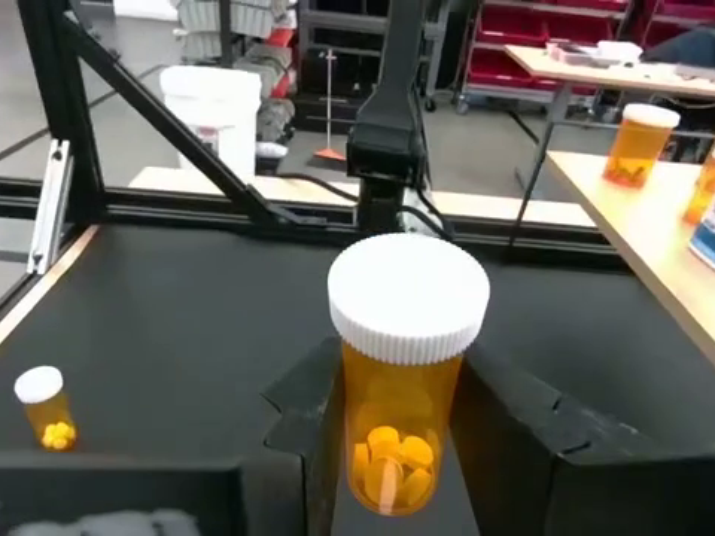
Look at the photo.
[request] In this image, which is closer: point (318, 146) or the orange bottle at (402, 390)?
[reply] The orange bottle at (402, 390)
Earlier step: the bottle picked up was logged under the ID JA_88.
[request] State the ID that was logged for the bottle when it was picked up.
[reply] The bottle was logged under the ID JA_88.
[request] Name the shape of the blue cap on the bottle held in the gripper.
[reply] The cap is white, and round.
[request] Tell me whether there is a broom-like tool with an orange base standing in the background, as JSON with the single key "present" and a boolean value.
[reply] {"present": true}
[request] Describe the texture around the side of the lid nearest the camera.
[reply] The side of the lid has fine vertical ridges all the way around.
